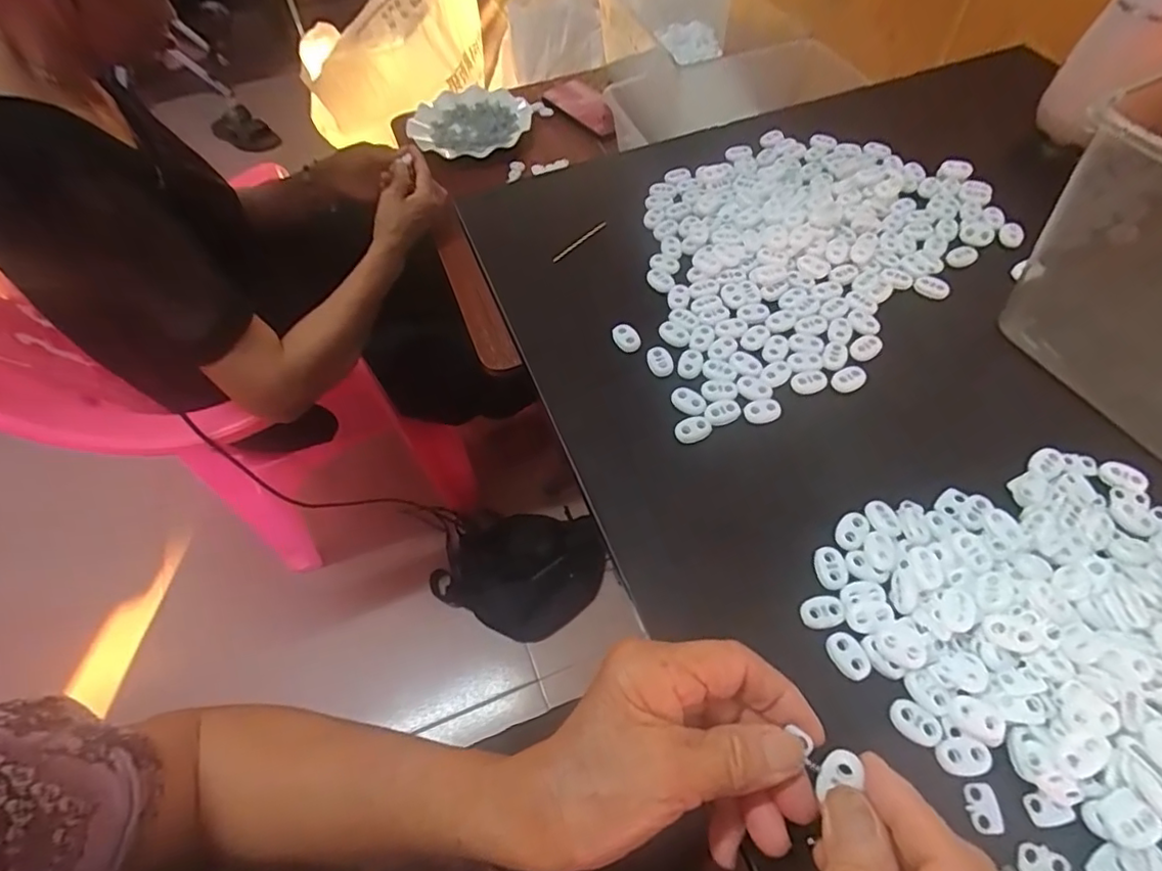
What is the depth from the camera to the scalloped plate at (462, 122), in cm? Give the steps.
Opposite edges: (406, 124), (531, 121)
True span across the view ≈ 20.2 cm
Apparent span = √((531 - 406)² + (124 - 121)²) = 125 px
Focal length ≈ 590 px
Distance = focal length × true span / apparent span = 590 × 20.2 / 125 = 95.3 cm
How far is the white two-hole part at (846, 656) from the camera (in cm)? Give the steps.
Opposite edges: (832, 633), (865, 678)
True span across the view ≈ 2.7 cm
Apparent span = √((865 - 832)² + (678 - 633)²) = 56 px
Distance = focal length × true span / apparent span = 590 × 2.7 / 56 = 28.4 cm
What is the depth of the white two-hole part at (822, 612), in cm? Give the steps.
Opposite edges: (799, 613), (845, 613)
True span across the view ≈ 2.3 cm
Apparent span = 845 - 799 = 46 px
Distance = focal length × true span / apparent span = 590 × 2.3 / 46 = 29.5 cm
